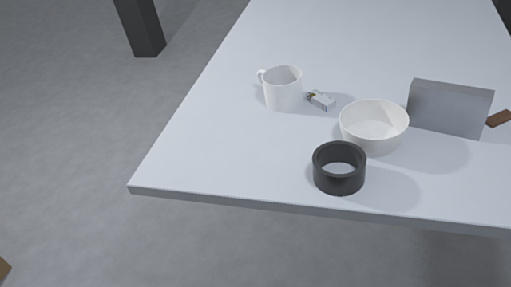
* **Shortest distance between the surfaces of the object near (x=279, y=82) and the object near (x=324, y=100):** 0.6 centimetres
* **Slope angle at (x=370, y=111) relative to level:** 77°
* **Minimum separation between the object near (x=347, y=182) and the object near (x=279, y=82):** 17.9 centimetres
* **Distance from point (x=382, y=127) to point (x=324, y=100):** 14.4 centimetres
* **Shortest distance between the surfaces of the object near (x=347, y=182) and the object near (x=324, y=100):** 14.8 centimetres
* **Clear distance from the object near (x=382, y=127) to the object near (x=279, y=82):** 12.4 centimetres
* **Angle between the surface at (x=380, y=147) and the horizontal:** 79°
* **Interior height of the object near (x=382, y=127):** 4.6 centimetres
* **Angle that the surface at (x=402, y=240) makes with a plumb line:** 90°
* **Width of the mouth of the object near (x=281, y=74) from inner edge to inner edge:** 8.5 centimetres
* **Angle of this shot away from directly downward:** 50°
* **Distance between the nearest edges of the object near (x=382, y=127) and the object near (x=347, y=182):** 1.3 centimetres
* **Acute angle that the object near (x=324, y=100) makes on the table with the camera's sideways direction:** 55°
